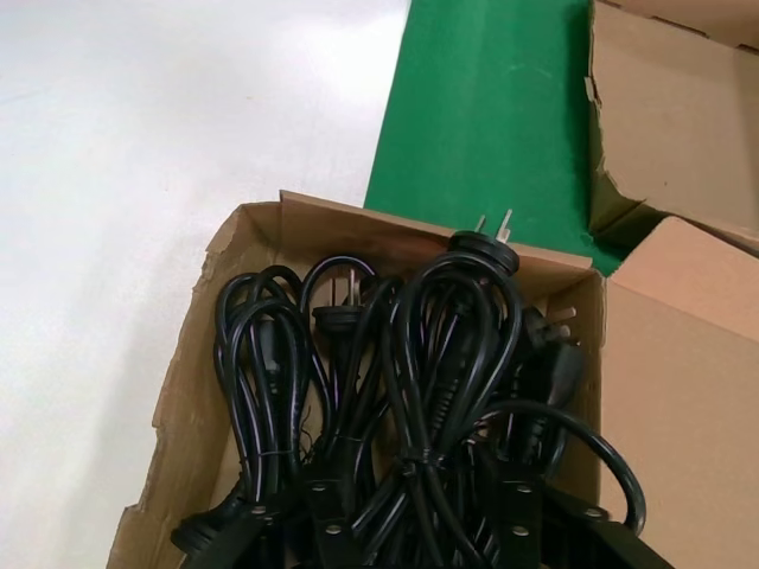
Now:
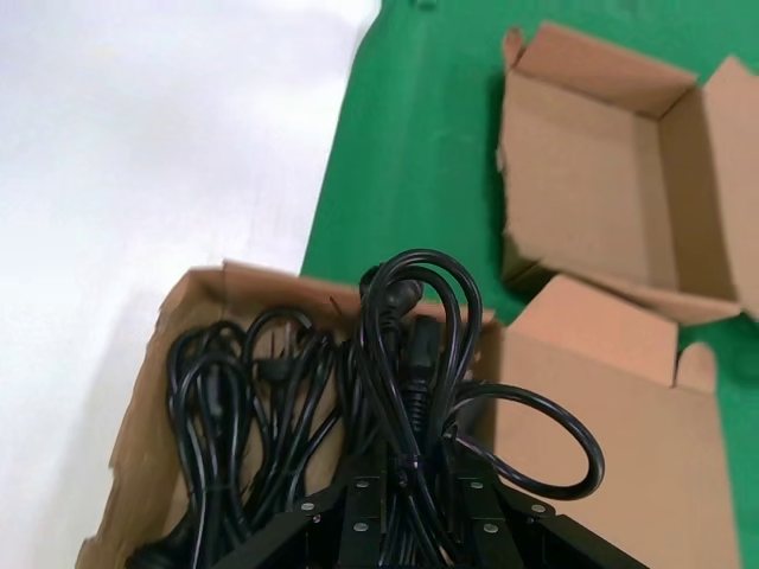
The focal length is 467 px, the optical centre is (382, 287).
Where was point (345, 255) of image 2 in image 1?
[411, 199]
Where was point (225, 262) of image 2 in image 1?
[282, 195]
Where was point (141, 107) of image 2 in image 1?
[183, 35]
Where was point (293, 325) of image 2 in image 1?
[356, 273]
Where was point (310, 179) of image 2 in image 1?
[369, 115]
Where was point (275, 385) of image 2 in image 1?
[337, 339]
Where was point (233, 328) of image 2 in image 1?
[288, 275]
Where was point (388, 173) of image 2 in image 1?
[457, 109]
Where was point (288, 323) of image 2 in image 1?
[351, 270]
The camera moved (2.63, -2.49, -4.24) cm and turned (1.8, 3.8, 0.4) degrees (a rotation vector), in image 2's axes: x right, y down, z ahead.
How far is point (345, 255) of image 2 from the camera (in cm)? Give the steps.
Same point in image 1: (411, 199)
Lens distortion: small
Corrected for the turn = (411, 199) rotated by (-1.8, -3.8, -0.4) degrees = (379, 214)
Parallax in y = 214 − 255 = -41 px
Pixels from centre = 214 − 287 = -73 px
Depth = (focal length × move down − pixels from centre × move ahead) ÷ parallax = (467 × (-2.49) − (-73) × (-4.24)) ÷ (-41) = (-1162.83 − 309.52) ÷ (-41) = -1472.35 ÷ (-41) = 35.9 cm
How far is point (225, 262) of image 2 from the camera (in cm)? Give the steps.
Same point in image 1: (282, 195)
Lens distortion: small
Corrected for the turn = (282, 195) rotated by (-1.8, -3.8, -0.4) degrees = (249, 210)
Parallax in y = 210 − 262 = -52 px
Pixels from centre = 210 − 287 = -77 px
Depth = (focal length × move down − pixels from centre × move ahead) ÷ parallax = (467 × (-2.49) − (-77) × (-4.24)) ÷ (-52) = (-1162.83 − 326.48) ÷ (-52) = -1489.31 ÷ (-52) = 28.6 cm
